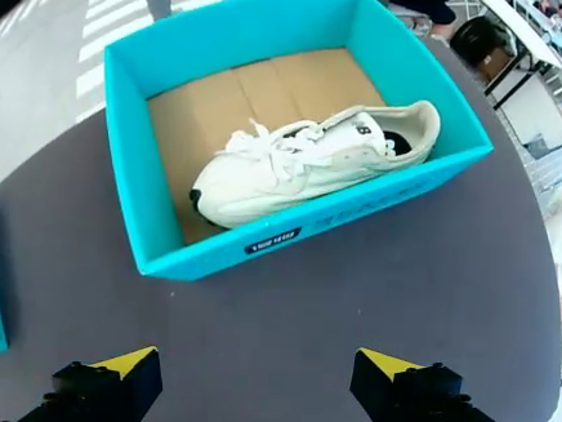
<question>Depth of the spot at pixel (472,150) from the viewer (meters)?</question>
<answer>0.229 meters.</answer>
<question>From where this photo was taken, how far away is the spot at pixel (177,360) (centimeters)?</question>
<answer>About 28.1 centimeters.</answer>
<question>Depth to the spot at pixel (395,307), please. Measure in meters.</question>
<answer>That's 0.314 meters.</answer>
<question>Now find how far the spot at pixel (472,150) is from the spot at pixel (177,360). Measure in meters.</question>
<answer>Best guess: 0.418 meters.</answer>
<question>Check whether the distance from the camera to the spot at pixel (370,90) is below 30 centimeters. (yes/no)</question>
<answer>No.</answer>
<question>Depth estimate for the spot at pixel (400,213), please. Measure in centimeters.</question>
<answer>Depth: 34.8 centimeters.</answer>
